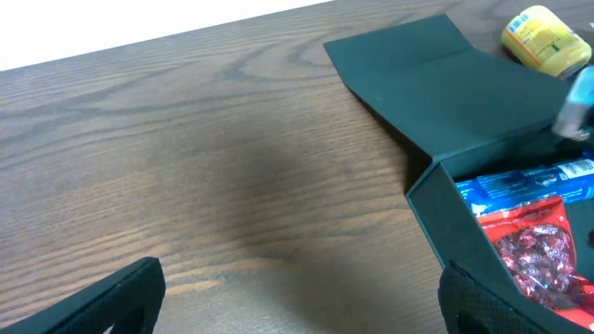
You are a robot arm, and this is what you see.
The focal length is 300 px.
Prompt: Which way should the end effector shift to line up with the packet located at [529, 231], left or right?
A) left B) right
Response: B)

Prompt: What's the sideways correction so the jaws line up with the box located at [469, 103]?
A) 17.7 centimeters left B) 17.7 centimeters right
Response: B)

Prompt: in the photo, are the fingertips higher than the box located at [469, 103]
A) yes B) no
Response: B)

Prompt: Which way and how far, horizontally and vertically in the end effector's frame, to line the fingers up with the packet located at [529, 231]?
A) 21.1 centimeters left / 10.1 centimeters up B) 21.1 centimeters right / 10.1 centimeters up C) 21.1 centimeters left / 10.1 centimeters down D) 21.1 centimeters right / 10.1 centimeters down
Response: D)

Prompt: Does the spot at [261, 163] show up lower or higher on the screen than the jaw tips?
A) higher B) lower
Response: A)

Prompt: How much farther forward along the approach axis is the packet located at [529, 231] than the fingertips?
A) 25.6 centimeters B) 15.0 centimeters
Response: B)

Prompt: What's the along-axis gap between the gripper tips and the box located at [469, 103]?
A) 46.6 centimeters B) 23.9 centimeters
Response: B)

